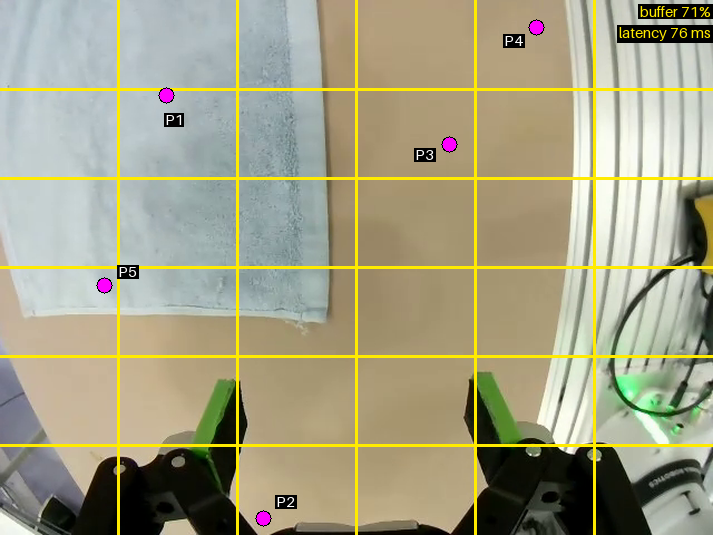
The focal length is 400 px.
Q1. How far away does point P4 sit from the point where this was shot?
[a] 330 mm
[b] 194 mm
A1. b

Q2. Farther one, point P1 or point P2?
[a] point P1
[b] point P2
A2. b

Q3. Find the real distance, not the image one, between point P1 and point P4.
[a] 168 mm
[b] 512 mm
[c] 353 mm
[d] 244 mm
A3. d

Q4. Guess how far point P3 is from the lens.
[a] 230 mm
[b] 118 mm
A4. a

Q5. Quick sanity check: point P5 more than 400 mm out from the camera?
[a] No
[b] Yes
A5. a

